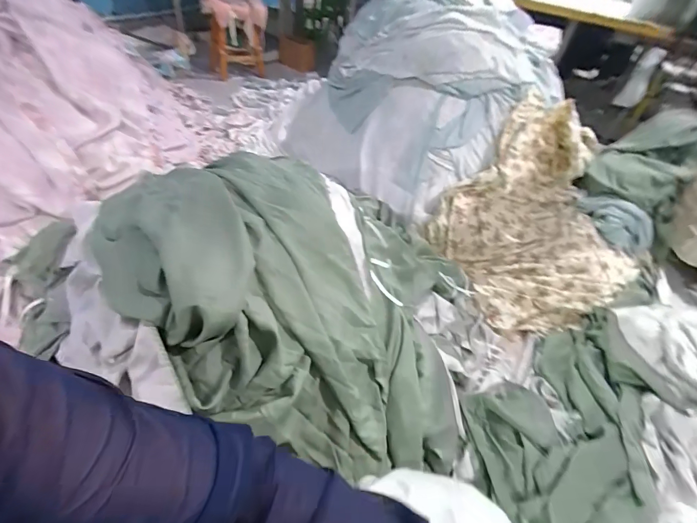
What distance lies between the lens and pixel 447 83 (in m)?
1.43

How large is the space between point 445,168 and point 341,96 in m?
0.61

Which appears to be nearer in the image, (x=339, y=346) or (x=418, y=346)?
(x=339, y=346)

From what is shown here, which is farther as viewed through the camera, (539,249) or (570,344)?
(539,249)

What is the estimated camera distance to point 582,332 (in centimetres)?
118.6

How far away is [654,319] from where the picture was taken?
122.1cm

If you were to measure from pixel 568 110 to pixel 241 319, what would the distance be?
1.60 metres

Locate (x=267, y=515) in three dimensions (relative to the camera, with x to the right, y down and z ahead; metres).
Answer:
(-0.058, 0.183, 0.251)

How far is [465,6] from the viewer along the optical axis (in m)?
1.88

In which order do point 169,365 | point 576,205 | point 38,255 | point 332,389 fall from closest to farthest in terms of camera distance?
point 169,365 → point 332,389 → point 38,255 → point 576,205

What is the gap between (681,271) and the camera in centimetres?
154.8

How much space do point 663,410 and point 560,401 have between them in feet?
0.77

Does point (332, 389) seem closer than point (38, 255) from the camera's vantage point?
Yes

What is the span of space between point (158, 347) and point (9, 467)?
38.8 cm

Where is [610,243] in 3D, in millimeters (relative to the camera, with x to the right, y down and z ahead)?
(1075, -75, 1430)

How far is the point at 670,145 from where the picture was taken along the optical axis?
1.74 meters

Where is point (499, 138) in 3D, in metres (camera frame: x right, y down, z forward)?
(0.635, -0.517, 1.462)

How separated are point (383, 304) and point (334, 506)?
553mm

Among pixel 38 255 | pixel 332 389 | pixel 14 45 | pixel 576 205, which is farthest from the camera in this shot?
pixel 576 205

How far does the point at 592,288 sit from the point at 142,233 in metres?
1.43

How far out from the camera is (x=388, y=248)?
3.028ft

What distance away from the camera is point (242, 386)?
0.56m

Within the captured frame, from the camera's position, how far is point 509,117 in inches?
58.48
